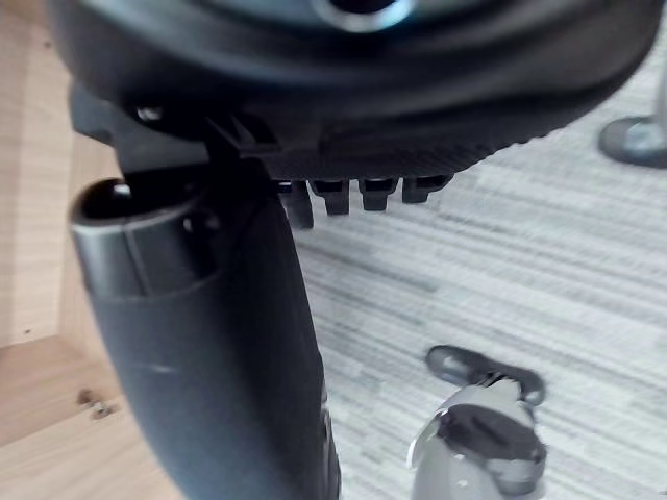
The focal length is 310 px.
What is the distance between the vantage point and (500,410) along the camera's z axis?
297 mm

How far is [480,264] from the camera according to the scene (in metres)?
0.53

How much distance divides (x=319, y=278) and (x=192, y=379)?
23.92 inches

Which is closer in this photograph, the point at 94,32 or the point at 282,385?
the point at 94,32

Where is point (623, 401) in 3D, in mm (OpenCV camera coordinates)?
(433, 228, 476)

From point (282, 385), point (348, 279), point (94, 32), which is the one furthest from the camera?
point (348, 279)

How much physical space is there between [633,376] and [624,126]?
14.57 inches

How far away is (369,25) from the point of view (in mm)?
41

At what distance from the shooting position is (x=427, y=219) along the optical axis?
55.9 cm

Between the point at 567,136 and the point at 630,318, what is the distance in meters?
0.29

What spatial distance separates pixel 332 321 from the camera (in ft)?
2.14

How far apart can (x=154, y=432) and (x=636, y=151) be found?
62.2 cm

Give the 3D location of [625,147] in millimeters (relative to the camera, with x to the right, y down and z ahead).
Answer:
(409, -151, 448)

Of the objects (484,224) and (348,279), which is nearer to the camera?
(484,224)

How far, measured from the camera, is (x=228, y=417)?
0.176ft

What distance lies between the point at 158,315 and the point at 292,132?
0.123ft

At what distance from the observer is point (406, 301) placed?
586mm

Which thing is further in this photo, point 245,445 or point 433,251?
point 433,251

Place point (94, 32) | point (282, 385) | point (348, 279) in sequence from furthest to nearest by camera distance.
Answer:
point (348, 279) → point (282, 385) → point (94, 32)

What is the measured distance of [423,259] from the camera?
567mm

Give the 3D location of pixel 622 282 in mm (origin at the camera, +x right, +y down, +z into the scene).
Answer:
(417, 44, 464)

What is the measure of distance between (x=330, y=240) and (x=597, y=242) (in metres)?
0.44

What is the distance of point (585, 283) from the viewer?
1.575 feet
